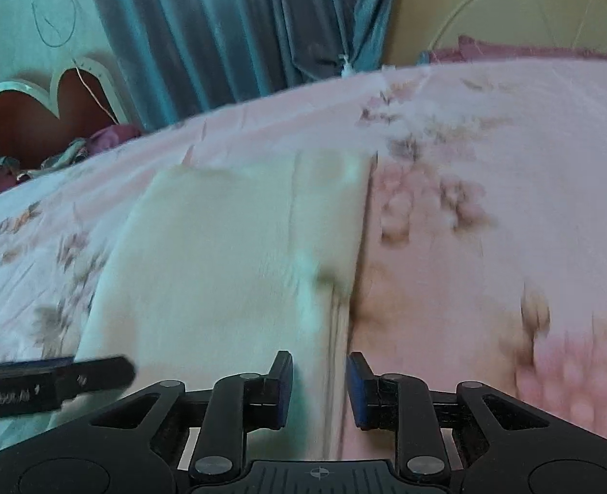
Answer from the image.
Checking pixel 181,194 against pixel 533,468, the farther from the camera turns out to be pixel 181,194.
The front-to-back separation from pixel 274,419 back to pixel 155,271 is 0.121m.
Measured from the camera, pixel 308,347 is 0.164m away.
